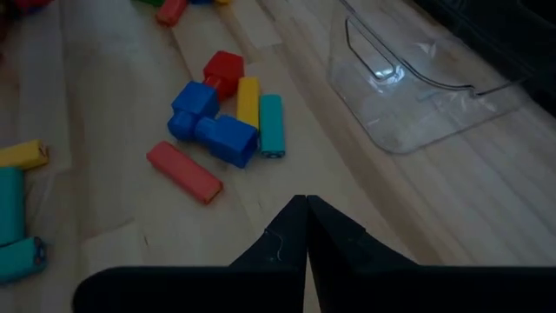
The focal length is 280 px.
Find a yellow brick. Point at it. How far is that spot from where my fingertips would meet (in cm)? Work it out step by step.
Where the fingertips would meet: at (307, 205), depth ≈ 10.9 cm
Yellow brick: at (26, 156), depth ≈ 25.7 cm
Forward = object depth − fingertip depth = 25.7 − 10.9 = 14.8 cm
Right of the fingertips ≈ -24.5 cm
Down from the fingertips ≈ -2.0 cm
Straight-line distance = √(forward² + right² + down²) = √(14.8² + (-24.5)² + (-2.0)²) = 28.7 cm
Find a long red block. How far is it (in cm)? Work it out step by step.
Pixel: (200, 183)
Edges: (175, 183), (192, 161)
Apparent span = √((192 − 175)² + (183 − 161)²) = 28 px
Physical span ≈ 2.5 cm
Depth = focal length × physical span / apparent span = 280 × 2.5 / 28 = 25.0 cm
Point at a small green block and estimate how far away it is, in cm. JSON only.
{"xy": [271, 111], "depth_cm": 30.2}
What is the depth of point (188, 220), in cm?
24.9
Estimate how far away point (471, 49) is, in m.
0.404
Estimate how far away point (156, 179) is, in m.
0.268
